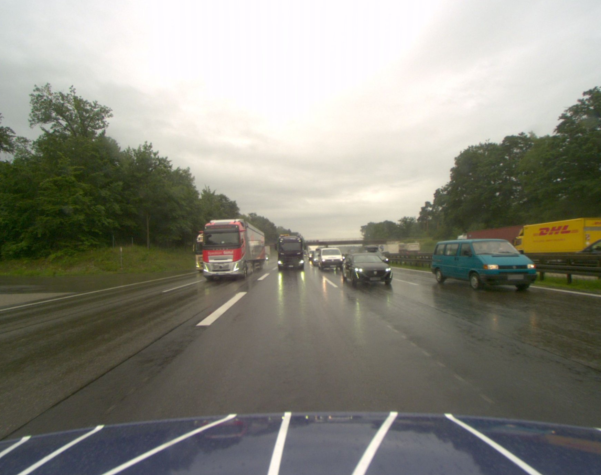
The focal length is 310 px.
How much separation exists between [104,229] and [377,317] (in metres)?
36.1

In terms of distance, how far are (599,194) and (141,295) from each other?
6152 cm

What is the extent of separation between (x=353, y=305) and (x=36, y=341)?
777cm

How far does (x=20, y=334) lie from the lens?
6945 mm

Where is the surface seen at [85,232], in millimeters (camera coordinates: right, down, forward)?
(-23683, -464, 33524)

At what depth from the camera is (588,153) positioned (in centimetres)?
4580

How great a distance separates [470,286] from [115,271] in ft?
100

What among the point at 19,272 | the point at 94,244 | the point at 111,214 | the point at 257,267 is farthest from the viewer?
the point at 111,214

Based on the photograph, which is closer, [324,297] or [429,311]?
[429,311]

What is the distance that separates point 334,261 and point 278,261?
5.61 meters

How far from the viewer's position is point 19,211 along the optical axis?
1277 inches

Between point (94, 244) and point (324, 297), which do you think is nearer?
point (324, 297)

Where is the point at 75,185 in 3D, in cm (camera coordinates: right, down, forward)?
(-2259, -509, 3073)

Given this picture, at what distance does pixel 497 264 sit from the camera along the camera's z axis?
444 inches

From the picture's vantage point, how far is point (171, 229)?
1686 inches

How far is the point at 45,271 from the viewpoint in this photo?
2773cm

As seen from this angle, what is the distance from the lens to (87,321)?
8.19 meters

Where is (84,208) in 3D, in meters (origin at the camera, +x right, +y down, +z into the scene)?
(-22.35, -2.93, 31.63)

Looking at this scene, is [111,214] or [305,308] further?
[111,214]

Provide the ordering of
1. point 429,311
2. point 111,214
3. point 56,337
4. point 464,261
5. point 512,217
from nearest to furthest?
1. point 56,337
2. point 429,311
3. point 464,261
4. point 111,214
5. point 512,217

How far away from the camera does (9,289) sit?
17.2 m

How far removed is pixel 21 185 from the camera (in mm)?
32913

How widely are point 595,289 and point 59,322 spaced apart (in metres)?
17.4
